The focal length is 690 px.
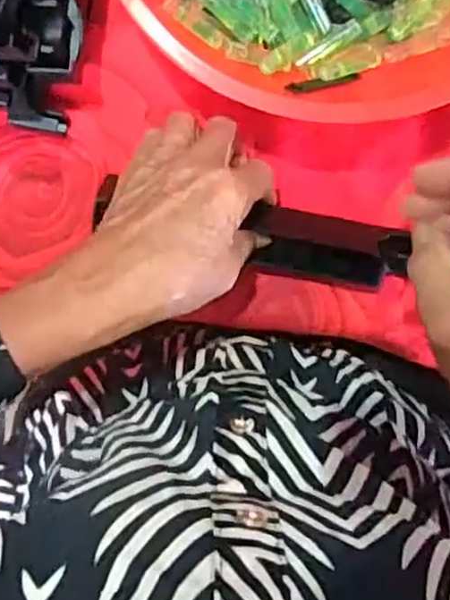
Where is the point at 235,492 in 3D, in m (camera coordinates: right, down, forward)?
(0.004, 0.080, 0.310)

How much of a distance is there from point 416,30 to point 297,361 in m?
0.21

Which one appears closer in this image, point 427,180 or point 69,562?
point 69,562

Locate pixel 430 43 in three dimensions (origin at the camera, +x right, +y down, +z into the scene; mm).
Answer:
(113, -142, 370)

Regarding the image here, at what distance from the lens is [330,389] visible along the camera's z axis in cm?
42.9

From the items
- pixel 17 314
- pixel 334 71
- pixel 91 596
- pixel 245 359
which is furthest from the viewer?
pixel 245 359

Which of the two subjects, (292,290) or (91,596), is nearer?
(91,596)

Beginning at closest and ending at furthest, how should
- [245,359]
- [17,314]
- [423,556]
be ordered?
[423,556], [17,314], [245,359]

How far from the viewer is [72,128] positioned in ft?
1.30

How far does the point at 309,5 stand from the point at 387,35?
47mm

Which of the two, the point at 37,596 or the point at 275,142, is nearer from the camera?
the point at 37,596

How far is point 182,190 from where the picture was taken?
0.32 meters

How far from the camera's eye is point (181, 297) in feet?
1.05

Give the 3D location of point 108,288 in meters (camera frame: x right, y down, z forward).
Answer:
(-0.052, -0.006, 0.308)

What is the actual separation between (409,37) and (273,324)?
0.589 feet

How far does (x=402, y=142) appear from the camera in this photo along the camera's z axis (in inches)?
15.94

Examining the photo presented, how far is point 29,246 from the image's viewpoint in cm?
40.4

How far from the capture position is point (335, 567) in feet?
0.85

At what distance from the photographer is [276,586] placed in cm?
24.5

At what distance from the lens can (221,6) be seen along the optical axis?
0.36 meters

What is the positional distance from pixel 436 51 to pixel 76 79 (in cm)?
20.5

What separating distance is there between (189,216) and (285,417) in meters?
0.12

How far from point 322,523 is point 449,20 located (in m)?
0.27
